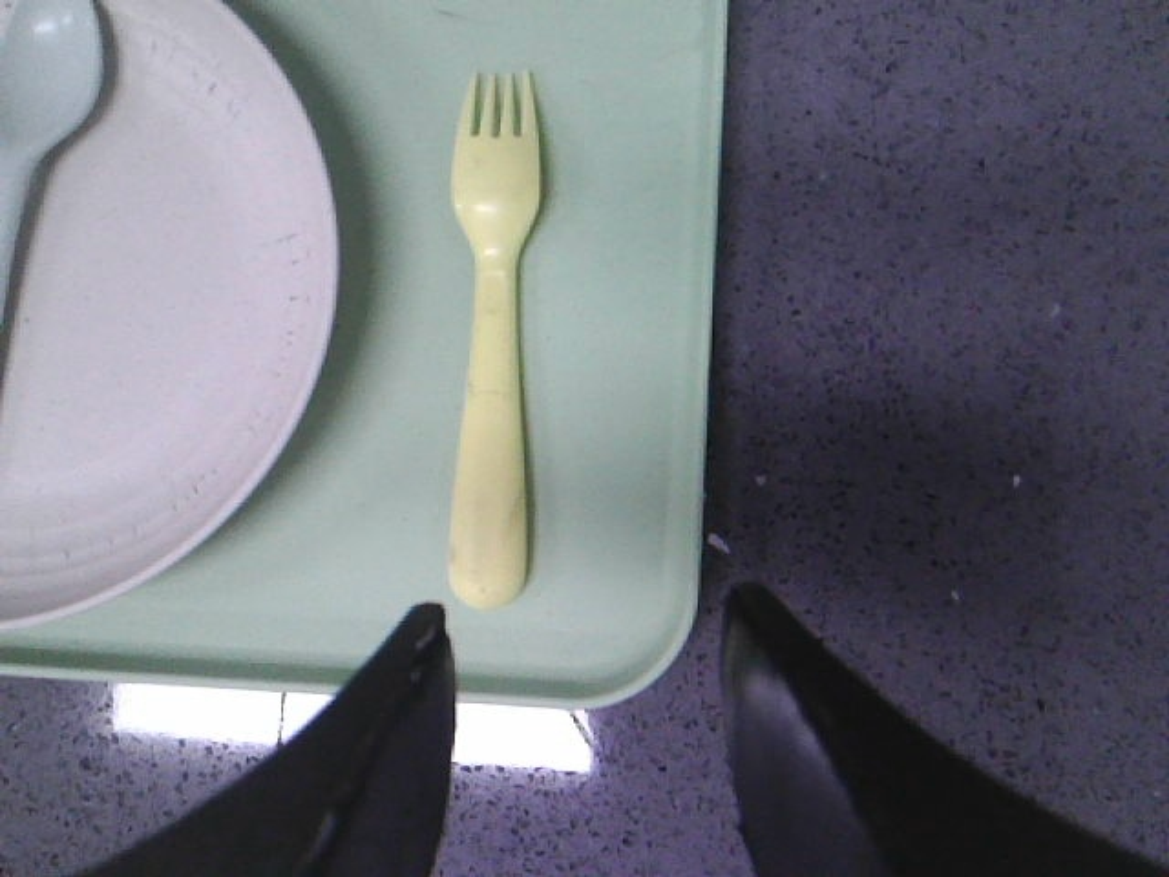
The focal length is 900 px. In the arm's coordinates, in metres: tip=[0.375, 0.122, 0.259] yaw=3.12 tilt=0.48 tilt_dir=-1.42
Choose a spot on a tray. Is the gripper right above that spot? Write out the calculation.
Tray: pixel (289, 594)
Spot straight below the gripper: (643, 587)
Gap right in the picture ~ -0.102 m
Gap up in the picture ~ 0.000 m
Picture right, in the arm's axes = (cos(yaw), sin(yaw)) = (cos(3.12), sin(3.12)) = (-1.000, 0.022)
Picture up, in the arm's axes = (-sin(yaw), cos(yaw)) = (-0.022, -1.000)
Move = gap right * picture right + gap up * picture up = -0.102 * (-1.000, 0.022) + 0.000 * (-0.022, -1.000) = (0.102, -0.002) m
Goal = tip + move = (0.375, 0.122) + (0.102, -0.002) = (0.477, 0.120) m
Distance to move = sqrt(0.102**2 + (-0.002)**2) = 0.102 m
Lined up (within 0.02 m)? 0.102 >= 0.02, so no
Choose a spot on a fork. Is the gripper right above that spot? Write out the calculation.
Fork: pixel (497, 141)
Spot straight below the gripper: (643, 587)
Gap right in the picture ~ -0.039 m
Gap up in the picture ~ 0.129 m
Picture right, in the arm's axes = (cos(yaw), sin(yaw)) = (cos(3.12), sin(3.12)) = (-1.000, 0.022)
Picture up, in the arm's axes = (-sin(yaw), cos(yaw)) = (-0.022, -1.000)
Move = gap right * picture right + gap up * picture up = -0.039 * (-1.000, 0.022) + 0.129 * (-0.022, -1.000) = (0.036, -0.130) m
Goal = tip + move = (0.375, 0.122) + (0.036, -0.130) = (0.411, -0.008) m
Distance to move = sqrt(0.036**2 + (-0.130)**2) = 0.135 m
Lined up (within 0.02 m)? 0.135 >= 0.02, so no
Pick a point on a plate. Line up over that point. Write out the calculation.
Plate: pixel (176, 293)
Spot straight below the gripper: (643, 587)
Gap right in the picture ~ -0.132 m
Gap up in the picture ~ 0.087 m
Picture right, in the arm's axes = (cos(yaw), sin(yaw)) = (cos(3.12), sin(3.12)) = (-1.000, 0.022)
Picture up, in the arm's axes = (-sin(yaw), cos(yaw)) = (-0.022, -1.000)
Move = gap right * picture right + gap up * picture up = -0.132 * (-1.000, 0.022) + 0.087 * (-0.022, -1.000) = (0.130, -0.090) m
Goal = tip + move = (0.375, 0.122) + (0.130, -0.090) = (0.505, 0.032) m
Distance to move = sqrt(0.130**2 + (-0.090)**2) = 0.158 m
Already lined up (within 0.02 m)? 0.158 >= 0.02, so no
